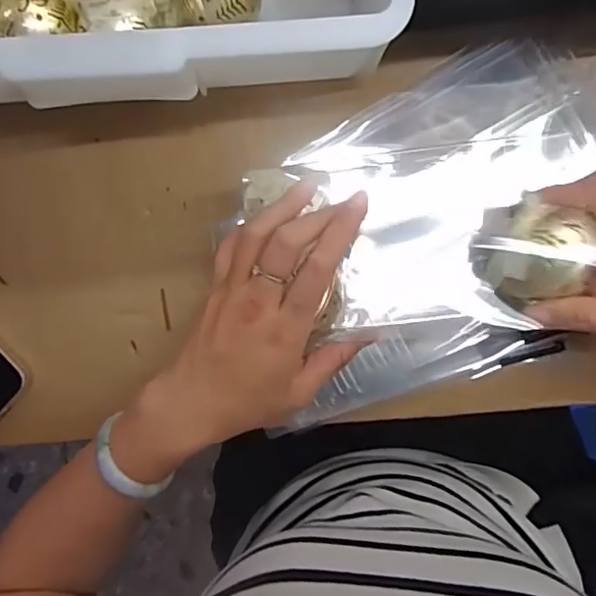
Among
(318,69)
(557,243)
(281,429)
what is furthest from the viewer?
(281,429)

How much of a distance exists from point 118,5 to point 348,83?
0.161m

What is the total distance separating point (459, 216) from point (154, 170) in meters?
0.220

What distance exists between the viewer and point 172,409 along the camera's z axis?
322 millimetres

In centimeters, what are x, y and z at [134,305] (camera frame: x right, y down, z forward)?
(-12.4, 0.5, 39.9)

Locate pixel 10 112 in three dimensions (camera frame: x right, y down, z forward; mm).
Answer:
(-219, -141, 394)

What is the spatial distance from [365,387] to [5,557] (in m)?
0.267

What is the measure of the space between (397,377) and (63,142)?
299 mm

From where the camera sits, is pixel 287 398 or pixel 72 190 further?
pixel 72 190

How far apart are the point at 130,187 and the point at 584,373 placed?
0.356 meters

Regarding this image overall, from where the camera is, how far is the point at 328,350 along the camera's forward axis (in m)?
0.337

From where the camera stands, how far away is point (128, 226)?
40.0 centimetres

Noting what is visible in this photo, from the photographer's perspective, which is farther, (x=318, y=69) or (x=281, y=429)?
(x=281, y=429)

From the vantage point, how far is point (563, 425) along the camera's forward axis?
1.610 ft

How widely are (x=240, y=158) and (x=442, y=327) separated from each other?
0.614 feet

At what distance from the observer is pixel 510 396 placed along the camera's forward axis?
414 millimetres

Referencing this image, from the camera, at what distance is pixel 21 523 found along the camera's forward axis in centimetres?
36.5

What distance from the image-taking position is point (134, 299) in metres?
0.399

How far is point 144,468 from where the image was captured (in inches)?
12.84

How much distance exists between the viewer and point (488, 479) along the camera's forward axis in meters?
0.487

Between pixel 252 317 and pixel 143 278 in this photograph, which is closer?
pixel 252 317

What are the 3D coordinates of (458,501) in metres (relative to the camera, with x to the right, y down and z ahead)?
(0.114, 0.147, 0.412)

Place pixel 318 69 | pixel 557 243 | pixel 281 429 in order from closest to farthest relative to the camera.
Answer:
pixel 557 243 → pixel 318 69 → pixel 281 429
